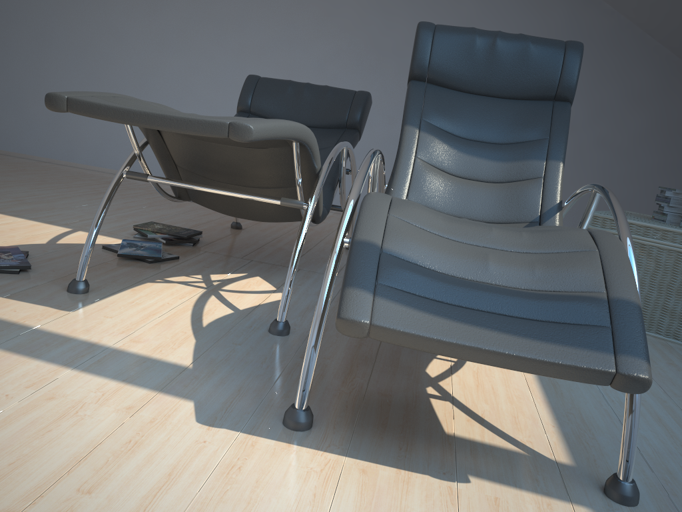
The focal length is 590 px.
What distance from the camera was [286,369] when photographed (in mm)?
1751

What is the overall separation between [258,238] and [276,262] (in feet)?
1.92

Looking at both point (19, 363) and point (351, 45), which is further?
point (351, 45)

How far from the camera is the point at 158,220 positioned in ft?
12.1

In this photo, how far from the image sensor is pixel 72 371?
1.53 metres

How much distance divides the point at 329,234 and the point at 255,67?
1923 mm

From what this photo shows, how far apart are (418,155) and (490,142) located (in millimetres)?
331

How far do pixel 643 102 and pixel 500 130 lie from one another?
2.87m

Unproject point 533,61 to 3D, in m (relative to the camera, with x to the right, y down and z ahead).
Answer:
(0.84, -0.84, 2.56)

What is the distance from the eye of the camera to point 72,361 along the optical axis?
1.59 metres

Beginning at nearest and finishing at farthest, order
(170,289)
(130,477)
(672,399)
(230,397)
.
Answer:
(130,477), (230,397), (672,399), (170,289)

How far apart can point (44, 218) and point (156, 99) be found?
7.96 ft

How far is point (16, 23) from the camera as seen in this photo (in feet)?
17.8

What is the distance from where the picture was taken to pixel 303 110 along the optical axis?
3320 mm

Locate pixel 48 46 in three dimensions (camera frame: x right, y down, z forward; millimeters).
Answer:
(-2683, -1924, 5426)

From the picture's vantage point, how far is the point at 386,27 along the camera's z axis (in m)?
4.91

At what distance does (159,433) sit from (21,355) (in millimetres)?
537

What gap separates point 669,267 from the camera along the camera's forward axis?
8.89 ft

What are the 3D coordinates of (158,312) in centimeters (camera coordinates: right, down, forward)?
(-64, 20, 206)

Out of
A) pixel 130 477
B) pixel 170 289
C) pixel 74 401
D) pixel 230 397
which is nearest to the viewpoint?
pixel 130 477

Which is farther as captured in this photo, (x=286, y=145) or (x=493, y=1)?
(x=493, y=1)

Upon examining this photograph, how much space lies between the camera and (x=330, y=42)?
5.01 metres
